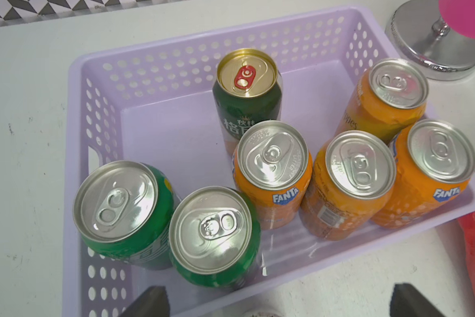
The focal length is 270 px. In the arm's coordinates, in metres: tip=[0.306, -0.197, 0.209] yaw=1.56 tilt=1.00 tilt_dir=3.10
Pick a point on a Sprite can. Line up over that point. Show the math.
Sprite can: pixel (123, 204)
Spot straight below the gripper: (256, 298)
Error right in the picture ≈ -0.092 m
Error up in the picture ≈ 0.050 m
Picture right, in the arm's axes = (cos(yaw), sin(yaw)) = (cos(1.56), sin(1.56)) = (0.011, 1.000)
Picture up, in the arm's axes = (-sin(yaw), cos(yaw)) = (-1.000, 0.011)
Move = error right · picture right + error up · picture up = -0.092 · (0.011, 1.000) + 0.050 · (-1.000, 0.011) = (-0.051, -0.091) m
New position = tip + move = (0.306, -0.197) + (-0.051, -0.091) = (0.255, -0.288) m
Length of the move = √((-0.051)² + (-0.091)²) = 0.104 m
Lined up to begin with (within 0.02 m)? 0.104 ≥ 0.02, so no
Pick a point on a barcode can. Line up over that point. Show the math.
Barcode can: pixel (350, 189)
Spot straight below the gripper: (256, 298)
Error right in the picture ≈ 0.067 m
Error up in the picture ≈ 0.065 m
Picture right, in the arm's axes = (cos(yaw), sin(yaw)) = (cos(1.56), sin(1.56)) = (0.011, 1.000)
Picture up, in the arm's axes = (-sin(yaw), cos(yaw)) = (-1.000, 0.011)
Move = error right · picture right + error up · picture up = 0.067 · (0.011, 1.000) + 0.065 · (-1.000, 0.011) = (-0.064, 0.068) m
New position = tip + move = (0.306, -0.197) + (-0.064, 0.068) = (0.242, -0.129) m
Length of the move = √((-0.064)² + 0.068²) = 0.093 m
Lined up to begin with (within 0.02 m)? 0.093 ≥ 0.02, so no
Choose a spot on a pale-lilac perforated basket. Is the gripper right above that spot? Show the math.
Pale-lilac perforated basket: pixel (142, 113)
Spot straight below the gripper: (256, 298)
Error right in the picture ≈ -0.146 m
Error up in the picture ≈ 0.193 m
Picture right, in the arm's axes = (cos(yaw), sin(yaw)) = (cos(1.56), sin(1.56)) = (0.011, 1.000)
Picture up, in the arm's axes = (-sin(yaw), cos(yaw)) = (-1.000, 0.011)
Move = error right · picture right + error up · picture up = -0.146 · (0.011, 1.000) + 0.193 · (-1.000, 0.011) = (-0.195, -0.144) m
New position = tip + move = (0.306, -0.197) + (-0.195, -0.144) = (0.111, -0.341) m
Length of the move = √((-0.195)² + (-0.144)²) = 0.242 m
Lined up (within 0.02 m)? 0.242 ≥ 0.02, so no
